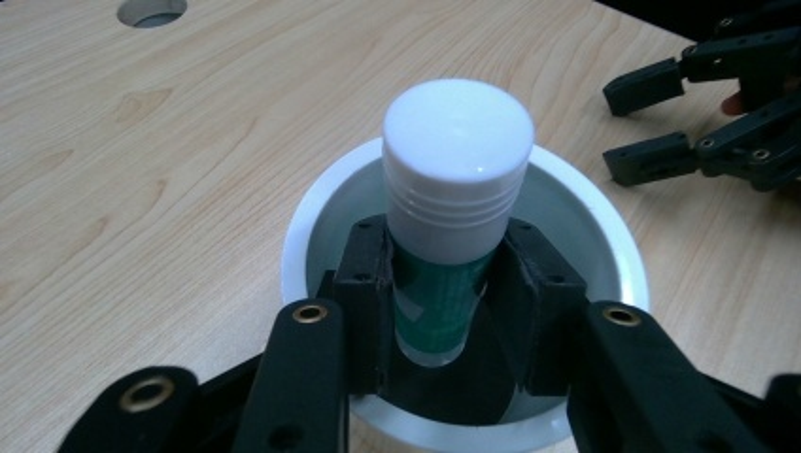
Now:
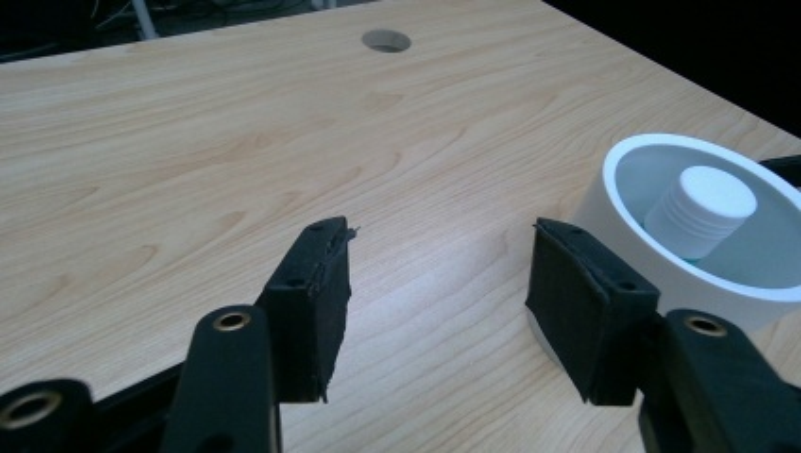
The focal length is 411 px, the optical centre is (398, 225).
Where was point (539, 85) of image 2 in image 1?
[357, 29]
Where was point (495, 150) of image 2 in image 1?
[297, 139]
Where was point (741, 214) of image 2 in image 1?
moved
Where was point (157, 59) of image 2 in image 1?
out of view
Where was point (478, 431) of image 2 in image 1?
out of view
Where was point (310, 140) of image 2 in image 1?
[32, 193]
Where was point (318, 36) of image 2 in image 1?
[51, 23]
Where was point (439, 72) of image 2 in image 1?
[224, 41]
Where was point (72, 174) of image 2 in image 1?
out of view
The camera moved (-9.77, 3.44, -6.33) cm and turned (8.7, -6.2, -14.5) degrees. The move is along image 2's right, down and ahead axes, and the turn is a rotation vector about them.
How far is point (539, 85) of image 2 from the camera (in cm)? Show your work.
Match in image 1: (357, 29)
Lens distortion: small
Without the rotation = (357, 29) rotated by (-8.7, 6.2, 14.5) degrees = (442, 102)
Parallax in x = 442 − 539 = -97 px
Pixels from centre = 442 − 398 = 44 px
Depth = (focal length × move right − pixels from centre × move ahead) / parallax = (411 × (-9.77) − 44 × (-6.33)) / (-97) = (-4015.47 − (-278.52)) / (-97) = -3736.95 / (-97) = 38.5 cm
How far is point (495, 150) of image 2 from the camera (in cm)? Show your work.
Match in image 1: (297, 139)
Lens distortion: small
Without the rotation = (297, 139) rotated by (-8.7, 6.2, 14.5) degrees = (360, 187)
Parallax in x = 360 − 495 = -135 px
Pixels from centre = 360 − 398 = -38 px
Depth = (focal length × move right − pixels from centre × move ahead) / parallax = (411 × (-9.77) − (-38) × (-6.33)) / (-135) = (-4015.47 − 240.54) / (-135) = -4256.01 / (-135) = 31.5 cm
